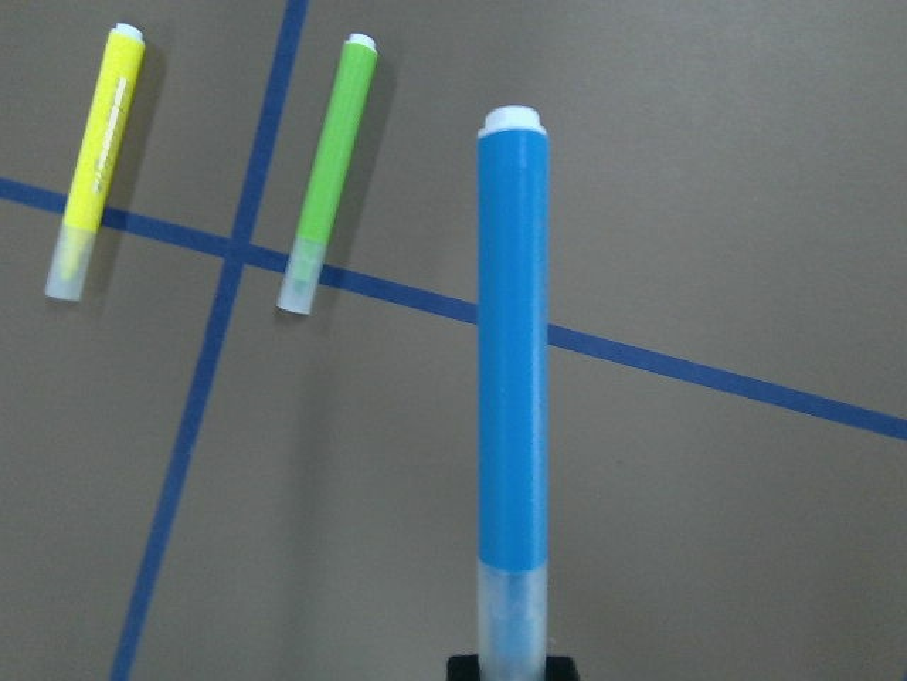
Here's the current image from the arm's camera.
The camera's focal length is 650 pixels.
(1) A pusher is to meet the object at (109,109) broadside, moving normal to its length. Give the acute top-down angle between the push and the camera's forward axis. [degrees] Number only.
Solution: 73
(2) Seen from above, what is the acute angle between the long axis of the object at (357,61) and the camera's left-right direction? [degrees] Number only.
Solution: 74
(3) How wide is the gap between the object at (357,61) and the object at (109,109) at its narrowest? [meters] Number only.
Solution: 0.088
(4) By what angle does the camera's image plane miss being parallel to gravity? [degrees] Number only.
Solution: 85
